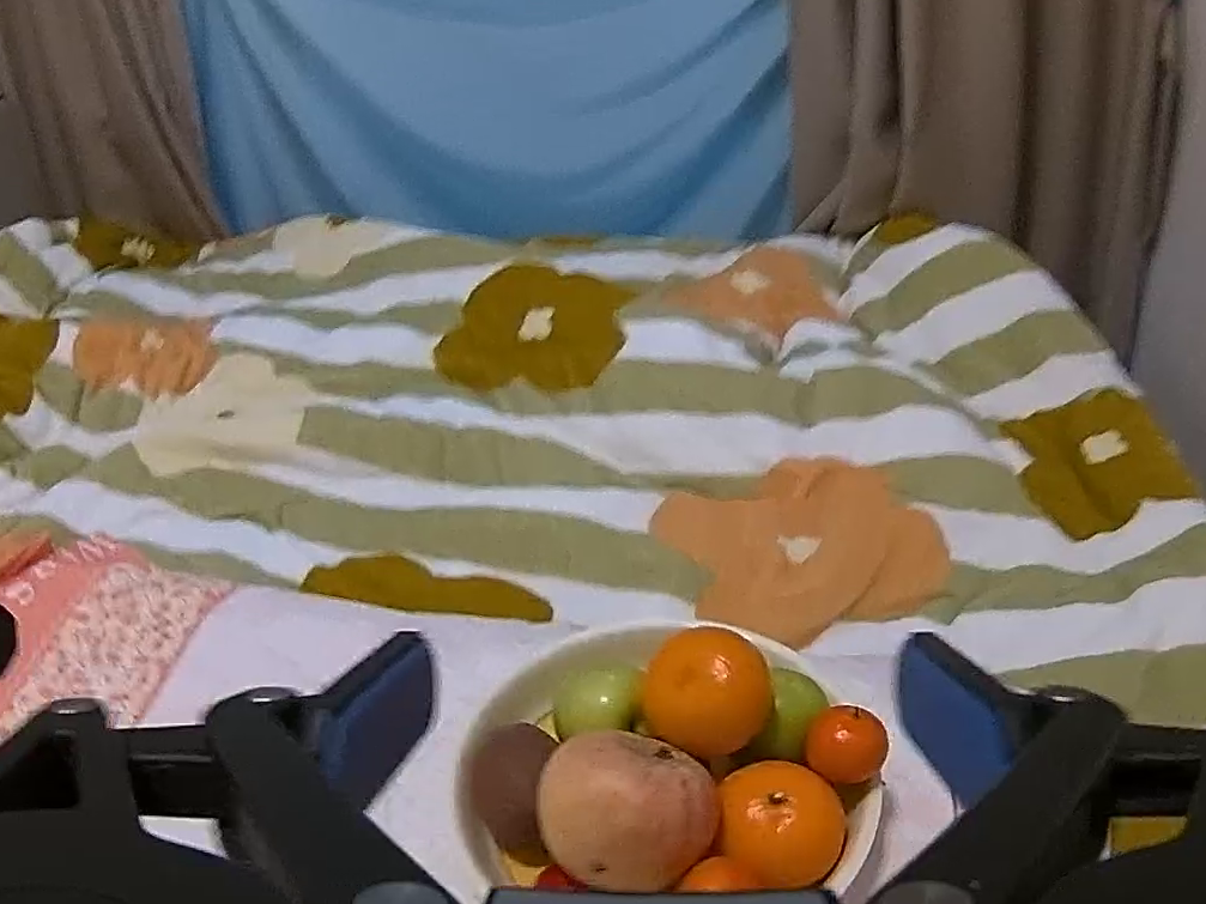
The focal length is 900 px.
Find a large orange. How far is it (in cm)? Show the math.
Location: (708, 679)
Endpoints: (650, 662), (767, 720)
Size in the image = √((767 − 650)² + (720 − 662)²) = 131 px
True size ≈ 5.6 cm
Depth = focal length × true size / size in the image = 900 × 5.6 / 131 = 38.5 cm
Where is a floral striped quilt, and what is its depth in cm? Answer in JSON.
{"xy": [835, 447], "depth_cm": 91.0}
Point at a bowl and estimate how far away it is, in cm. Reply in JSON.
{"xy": [522, 695], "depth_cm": 43.2}
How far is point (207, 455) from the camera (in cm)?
95.1
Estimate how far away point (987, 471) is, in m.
0.857
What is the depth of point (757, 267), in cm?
126.3
